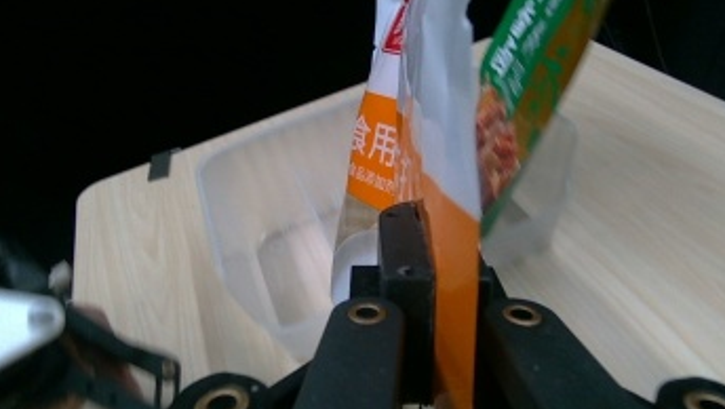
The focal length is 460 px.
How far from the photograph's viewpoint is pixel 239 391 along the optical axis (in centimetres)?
5.9

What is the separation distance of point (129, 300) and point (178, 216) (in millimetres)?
93

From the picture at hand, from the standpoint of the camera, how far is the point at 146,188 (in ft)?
1.537

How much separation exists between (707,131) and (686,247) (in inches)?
5.89

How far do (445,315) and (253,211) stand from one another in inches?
12.54

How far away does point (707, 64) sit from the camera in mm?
1162

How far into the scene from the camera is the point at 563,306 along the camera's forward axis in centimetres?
30.3

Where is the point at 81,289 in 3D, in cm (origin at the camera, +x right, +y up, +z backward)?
(-23.5, -7.1, -38.4)

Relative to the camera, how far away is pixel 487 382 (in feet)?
0.234

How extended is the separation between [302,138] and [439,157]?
0.967ft

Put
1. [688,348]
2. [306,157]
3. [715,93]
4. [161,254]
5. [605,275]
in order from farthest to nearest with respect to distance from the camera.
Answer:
1. [715,93]
2. [161,254]
3. [306,157]
4. [605,275]
5. [688,348]

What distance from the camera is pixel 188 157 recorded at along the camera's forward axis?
499 millimetres

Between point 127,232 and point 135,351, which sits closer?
point 135,351

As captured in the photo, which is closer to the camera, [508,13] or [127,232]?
[508,13]

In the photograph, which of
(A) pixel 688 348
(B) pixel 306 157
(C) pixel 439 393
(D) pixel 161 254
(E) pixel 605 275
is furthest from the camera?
(D) pixel 161 254

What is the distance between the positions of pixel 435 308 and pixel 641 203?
35.0cm

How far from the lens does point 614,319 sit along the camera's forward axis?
29.1 centimetres

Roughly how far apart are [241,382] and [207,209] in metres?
0.243

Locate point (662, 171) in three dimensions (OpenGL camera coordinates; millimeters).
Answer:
(251, 27, -377)

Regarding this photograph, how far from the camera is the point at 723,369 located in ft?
0.846

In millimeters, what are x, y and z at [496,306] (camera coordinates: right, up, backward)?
(22, -17, -74)

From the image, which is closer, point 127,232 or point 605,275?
point 605,275

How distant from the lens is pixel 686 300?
0.958ft
